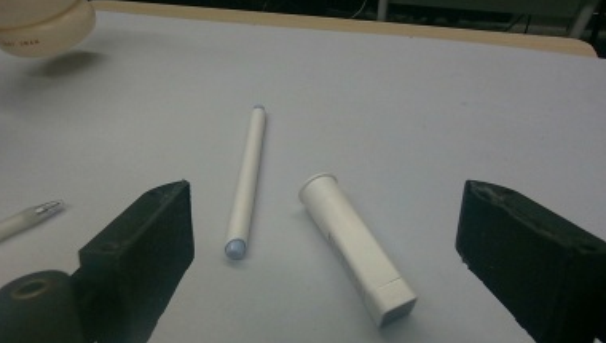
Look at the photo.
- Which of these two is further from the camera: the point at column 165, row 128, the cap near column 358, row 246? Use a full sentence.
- Checking the point at column 165, row 128 against the cap near column 358, row 246, the farther from the camera turns out to be the point at column 165, row 128.
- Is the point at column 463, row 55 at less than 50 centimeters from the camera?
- Yes
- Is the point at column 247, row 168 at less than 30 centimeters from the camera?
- Yes
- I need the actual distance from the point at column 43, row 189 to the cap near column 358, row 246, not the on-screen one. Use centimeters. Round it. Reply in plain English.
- Straight-line distance, the point at column 43, row 189 to the cap near column 358, row 246: 23 centimeters.
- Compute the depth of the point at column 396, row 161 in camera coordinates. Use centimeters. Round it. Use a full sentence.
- In camera coordinates, the point at column 396, row 161 has a depth of 25 centimeters.
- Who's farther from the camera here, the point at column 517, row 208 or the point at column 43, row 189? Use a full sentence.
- Seen from the camera, of the point at column 517, row 208 and the point at column 43, row 189 the further one is the point at column 43, row 189.
